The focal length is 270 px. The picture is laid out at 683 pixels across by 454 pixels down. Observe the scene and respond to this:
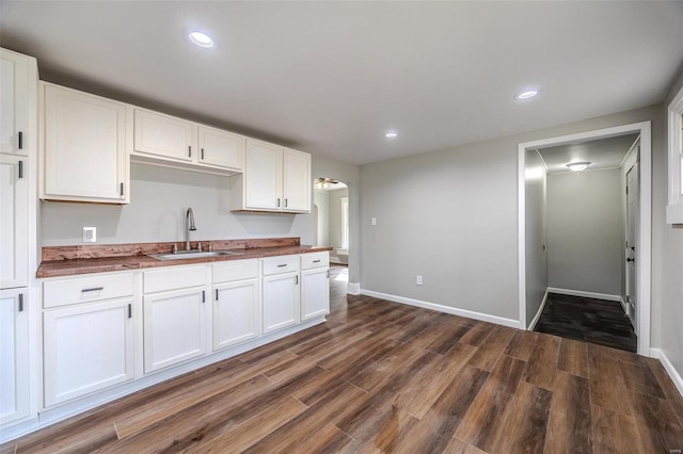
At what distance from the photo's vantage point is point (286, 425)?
5.58 ft

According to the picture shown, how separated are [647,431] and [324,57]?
9.99ft

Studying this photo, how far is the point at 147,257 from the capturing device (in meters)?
2.39

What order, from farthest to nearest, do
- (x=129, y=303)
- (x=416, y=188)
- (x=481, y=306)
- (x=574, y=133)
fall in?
1. (x=416, y=188)
2. (x=481, y=306)
3. (x=574, y=133)
4. (x=129, y=303)

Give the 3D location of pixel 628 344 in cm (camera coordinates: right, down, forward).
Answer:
(321, 132, 308)

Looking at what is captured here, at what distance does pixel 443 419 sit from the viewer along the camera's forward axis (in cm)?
175

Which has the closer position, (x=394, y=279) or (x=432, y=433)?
(x=432, y=433)

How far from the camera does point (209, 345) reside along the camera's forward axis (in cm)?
238

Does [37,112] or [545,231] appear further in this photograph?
[545,231]

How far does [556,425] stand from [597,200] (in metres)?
5.09

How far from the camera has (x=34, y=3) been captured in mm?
1381

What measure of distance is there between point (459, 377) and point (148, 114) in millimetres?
3358

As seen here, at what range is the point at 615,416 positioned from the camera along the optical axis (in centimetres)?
178

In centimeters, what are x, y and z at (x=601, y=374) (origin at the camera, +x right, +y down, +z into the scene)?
(216, 123, 228)

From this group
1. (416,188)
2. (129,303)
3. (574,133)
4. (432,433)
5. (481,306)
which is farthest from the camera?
(416,188)

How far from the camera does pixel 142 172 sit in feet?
8.30

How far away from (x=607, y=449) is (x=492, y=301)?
2.04 metres

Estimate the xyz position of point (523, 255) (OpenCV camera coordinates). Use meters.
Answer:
(2.15, 0.33, 3.25)

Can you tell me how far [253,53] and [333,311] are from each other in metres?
3.24

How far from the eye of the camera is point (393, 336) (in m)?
3.06

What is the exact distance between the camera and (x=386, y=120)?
9.44 ft

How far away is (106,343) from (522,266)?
13.2 ft
